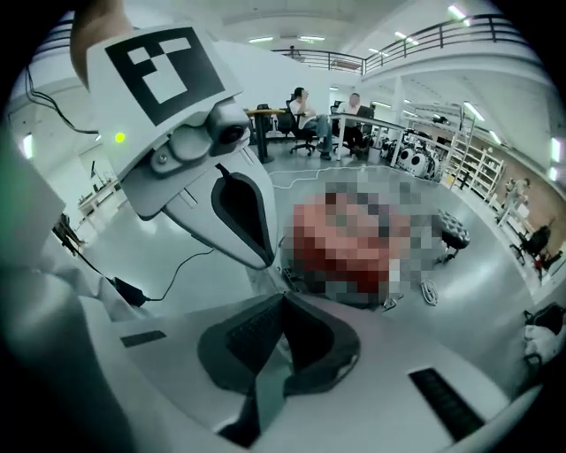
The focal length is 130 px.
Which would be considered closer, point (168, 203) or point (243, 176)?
point (168, 203)

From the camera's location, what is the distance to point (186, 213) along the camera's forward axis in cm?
10.4

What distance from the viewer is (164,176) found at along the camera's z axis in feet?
0.274

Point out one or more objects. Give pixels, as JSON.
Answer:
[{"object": "black stool", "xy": [453, 232]}]

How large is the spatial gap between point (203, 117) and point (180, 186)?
6.2cm

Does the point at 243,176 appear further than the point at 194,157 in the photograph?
Yes

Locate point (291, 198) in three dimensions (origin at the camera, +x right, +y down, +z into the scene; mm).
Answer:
(72, -239, 1163)

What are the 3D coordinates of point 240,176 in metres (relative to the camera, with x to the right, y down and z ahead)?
(-0.045, -0.051, 0.131)

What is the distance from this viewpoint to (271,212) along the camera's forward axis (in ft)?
0.507

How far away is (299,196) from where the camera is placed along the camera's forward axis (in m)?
1.181

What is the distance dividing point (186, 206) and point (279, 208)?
956 millimetres

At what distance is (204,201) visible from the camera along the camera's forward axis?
0.365ft

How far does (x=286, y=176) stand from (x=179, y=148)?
1.564 m

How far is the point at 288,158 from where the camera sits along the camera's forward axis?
2.138 metres

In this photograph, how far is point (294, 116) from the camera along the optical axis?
2.065 metres

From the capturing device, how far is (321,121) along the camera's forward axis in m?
1.937

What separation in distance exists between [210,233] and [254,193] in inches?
2.43

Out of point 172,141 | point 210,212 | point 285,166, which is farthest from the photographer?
point 285,166
